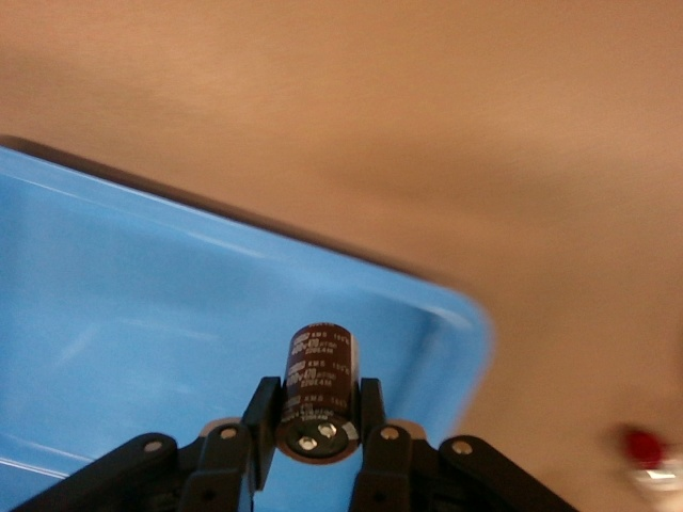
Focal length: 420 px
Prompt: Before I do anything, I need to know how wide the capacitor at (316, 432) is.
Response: ~26 millimeters

